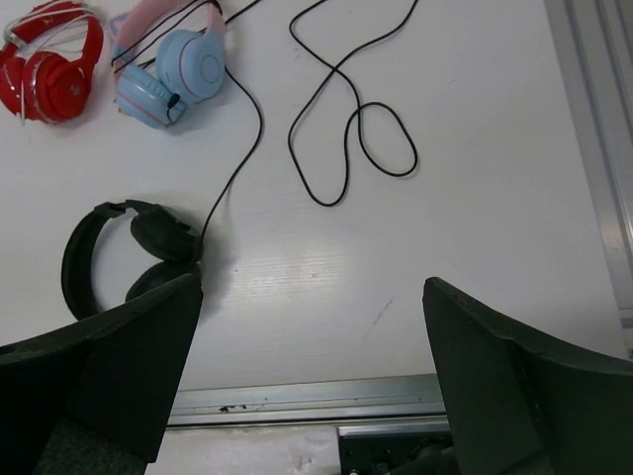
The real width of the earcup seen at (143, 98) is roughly 0.052m.
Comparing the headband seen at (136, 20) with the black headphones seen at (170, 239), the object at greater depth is the headband.
